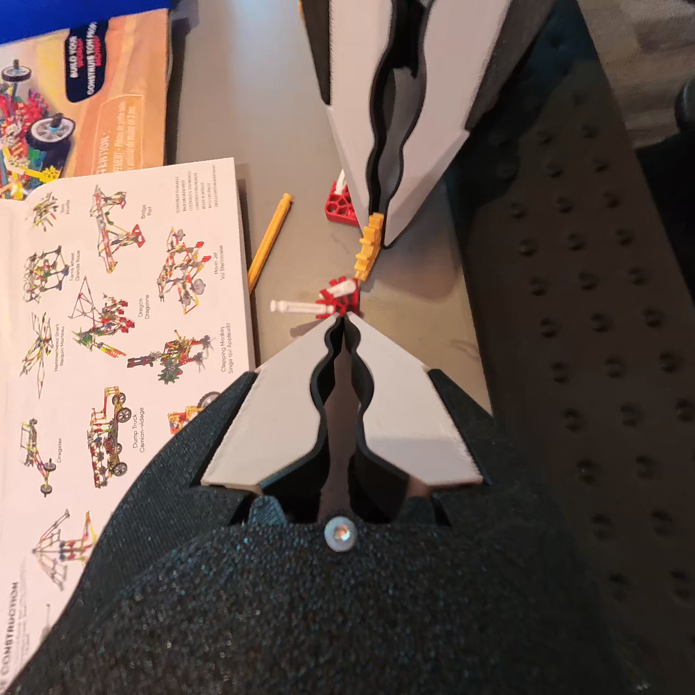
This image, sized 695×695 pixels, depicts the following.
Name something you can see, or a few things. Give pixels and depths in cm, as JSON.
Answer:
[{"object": "red connector", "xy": [340, 300], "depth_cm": 15.2}, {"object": "yellow connector", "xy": [368, 246], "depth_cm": 15.1}, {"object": "long yellow rod", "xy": [269, 244], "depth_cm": 17.5}, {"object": "toy box", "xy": [83, 94], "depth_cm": 20.5}, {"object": "dark perforated mat", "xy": [582, 338], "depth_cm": 13.5}, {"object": "open instruction booklet", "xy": [124, 300], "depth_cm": 16.1}]

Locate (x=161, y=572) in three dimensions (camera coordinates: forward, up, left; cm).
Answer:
(4.7, -3.6, 3.0)

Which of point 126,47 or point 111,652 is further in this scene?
point 126,47

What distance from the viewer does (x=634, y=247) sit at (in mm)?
141

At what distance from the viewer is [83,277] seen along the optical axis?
16.5cm

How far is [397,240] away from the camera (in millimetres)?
174

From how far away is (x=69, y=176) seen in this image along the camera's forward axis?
190 millimetres

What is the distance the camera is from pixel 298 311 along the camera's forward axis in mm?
159

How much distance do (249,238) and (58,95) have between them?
0.607ft

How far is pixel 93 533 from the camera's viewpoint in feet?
0.456

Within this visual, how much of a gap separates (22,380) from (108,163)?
0.451ft

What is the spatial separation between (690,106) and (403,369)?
0.477 meters

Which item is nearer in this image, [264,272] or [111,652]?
[111,652]

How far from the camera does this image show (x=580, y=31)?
16.8cm

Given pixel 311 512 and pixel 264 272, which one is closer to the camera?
pixel 311 512

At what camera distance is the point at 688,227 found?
16.8cm

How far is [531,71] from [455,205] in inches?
3.36

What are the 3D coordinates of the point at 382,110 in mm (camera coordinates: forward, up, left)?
(134, 109, -16)
